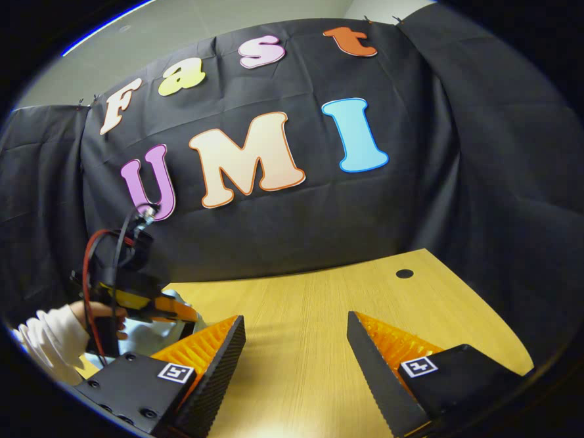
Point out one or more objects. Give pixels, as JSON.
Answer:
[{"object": "suitcase", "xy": [148, 333]}, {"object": "white sleeve", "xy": [50, 333]}]

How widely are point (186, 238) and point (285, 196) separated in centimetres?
43.9

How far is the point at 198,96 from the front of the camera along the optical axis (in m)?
0.64

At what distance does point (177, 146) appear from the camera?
679mm

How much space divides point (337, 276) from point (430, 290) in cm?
32.7

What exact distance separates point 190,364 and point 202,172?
736 millimetres

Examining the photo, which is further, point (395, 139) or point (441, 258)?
point (441, 258)

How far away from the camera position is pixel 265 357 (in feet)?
1.23

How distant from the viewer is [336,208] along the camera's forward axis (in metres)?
0.69

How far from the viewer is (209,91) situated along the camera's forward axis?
25.17 inches

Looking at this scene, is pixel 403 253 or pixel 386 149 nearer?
pixel 386 149

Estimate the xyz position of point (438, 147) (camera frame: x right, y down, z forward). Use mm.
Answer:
(551, -317, 598)

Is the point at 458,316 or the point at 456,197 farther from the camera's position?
the point at 456,197

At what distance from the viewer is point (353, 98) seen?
60.6 cm

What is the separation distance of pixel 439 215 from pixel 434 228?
0.07 metres

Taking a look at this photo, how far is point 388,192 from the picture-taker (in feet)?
2.17

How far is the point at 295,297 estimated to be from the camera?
2.024 feet

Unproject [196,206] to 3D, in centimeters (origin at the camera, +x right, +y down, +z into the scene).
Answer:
(-35.9, -5.6, 72.1)
